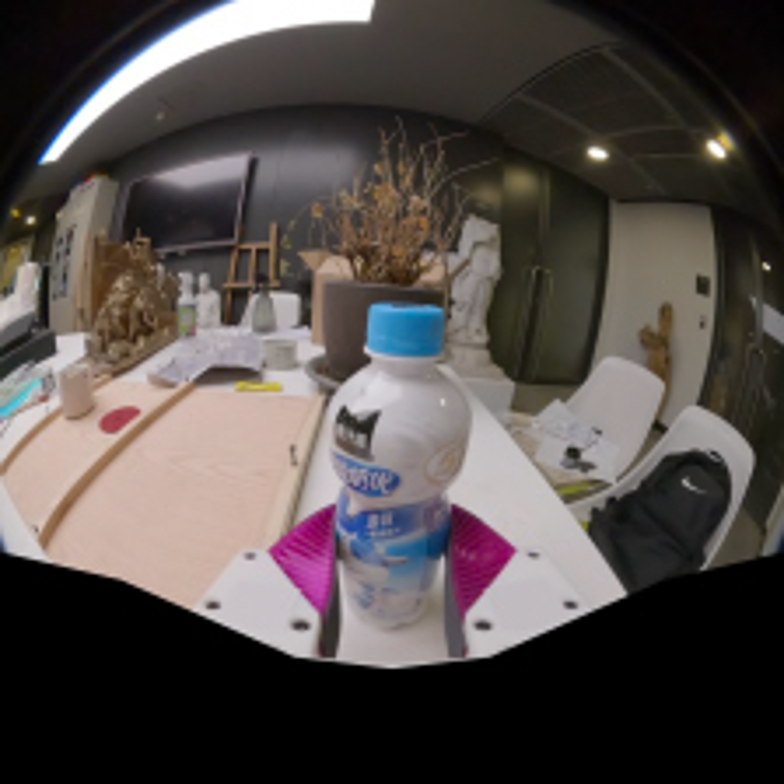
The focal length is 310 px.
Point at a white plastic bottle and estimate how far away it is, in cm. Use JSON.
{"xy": [400, 425], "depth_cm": 9.3}
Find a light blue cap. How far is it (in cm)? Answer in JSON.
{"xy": [393, 327], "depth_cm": 9.4}
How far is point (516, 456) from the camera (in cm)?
41.3
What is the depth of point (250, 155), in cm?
178.4
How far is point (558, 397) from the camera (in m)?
3.067
